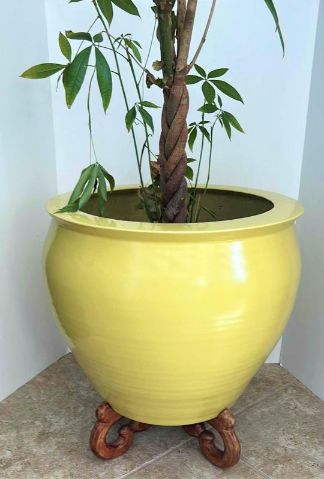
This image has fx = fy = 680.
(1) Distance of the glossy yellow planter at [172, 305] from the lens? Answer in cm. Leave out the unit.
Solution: 108
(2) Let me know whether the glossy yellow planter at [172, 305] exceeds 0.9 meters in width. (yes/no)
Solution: no
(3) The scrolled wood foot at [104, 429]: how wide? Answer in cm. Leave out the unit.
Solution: 8
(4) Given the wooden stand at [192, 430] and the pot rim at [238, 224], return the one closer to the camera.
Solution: pot rim
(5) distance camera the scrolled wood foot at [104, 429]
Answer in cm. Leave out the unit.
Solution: 128
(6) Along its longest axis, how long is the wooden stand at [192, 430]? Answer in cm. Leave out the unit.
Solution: 28
